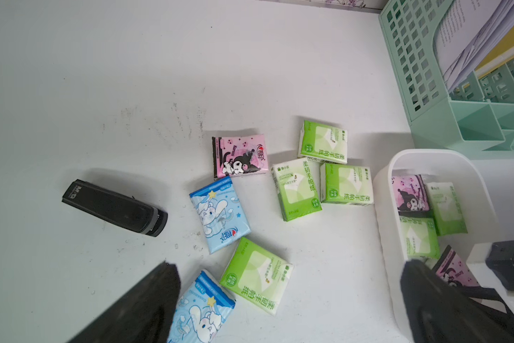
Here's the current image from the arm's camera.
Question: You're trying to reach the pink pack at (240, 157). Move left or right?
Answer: left

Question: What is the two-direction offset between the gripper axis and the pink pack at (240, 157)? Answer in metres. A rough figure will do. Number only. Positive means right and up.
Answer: (-0.07, -0.08)

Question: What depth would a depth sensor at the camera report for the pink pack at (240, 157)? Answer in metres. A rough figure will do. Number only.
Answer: 0.32

